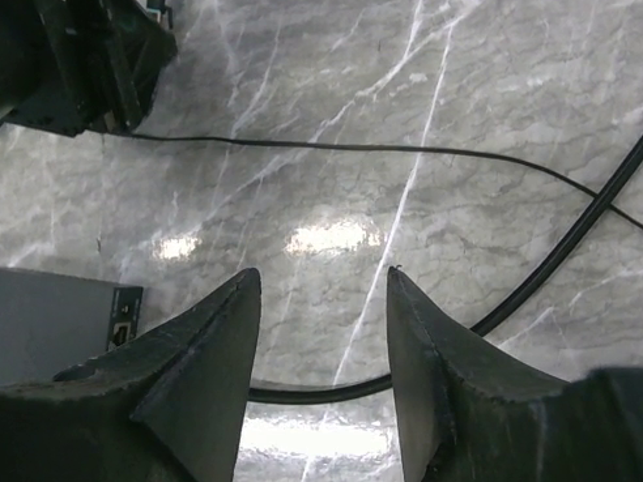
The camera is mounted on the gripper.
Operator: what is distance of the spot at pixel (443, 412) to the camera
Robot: 6.9 cm.
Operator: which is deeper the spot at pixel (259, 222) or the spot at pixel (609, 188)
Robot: The spot at pixel (259, 222).
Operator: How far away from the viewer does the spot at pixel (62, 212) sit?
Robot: 32.8 cm.
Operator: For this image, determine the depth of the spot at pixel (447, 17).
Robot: 26.4 cm.
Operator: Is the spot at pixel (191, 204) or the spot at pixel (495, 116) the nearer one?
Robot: The spot at pixel (495, 116).
